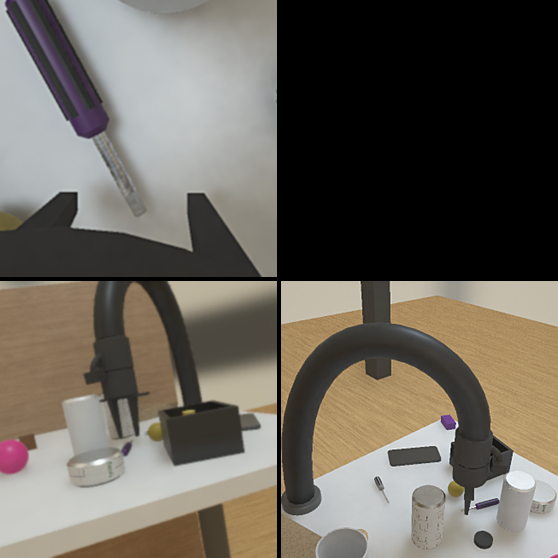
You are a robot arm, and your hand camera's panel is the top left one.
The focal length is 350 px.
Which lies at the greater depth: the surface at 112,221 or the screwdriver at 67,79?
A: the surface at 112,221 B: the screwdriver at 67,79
A
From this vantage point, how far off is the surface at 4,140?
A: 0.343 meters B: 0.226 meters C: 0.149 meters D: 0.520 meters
C
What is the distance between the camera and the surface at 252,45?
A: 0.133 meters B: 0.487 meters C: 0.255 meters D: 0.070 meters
A
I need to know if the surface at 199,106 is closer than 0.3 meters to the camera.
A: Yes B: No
A
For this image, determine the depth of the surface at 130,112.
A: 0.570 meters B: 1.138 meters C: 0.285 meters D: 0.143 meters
D
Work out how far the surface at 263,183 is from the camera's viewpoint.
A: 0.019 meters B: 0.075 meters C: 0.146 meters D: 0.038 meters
C
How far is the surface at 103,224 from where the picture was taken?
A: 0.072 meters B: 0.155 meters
B
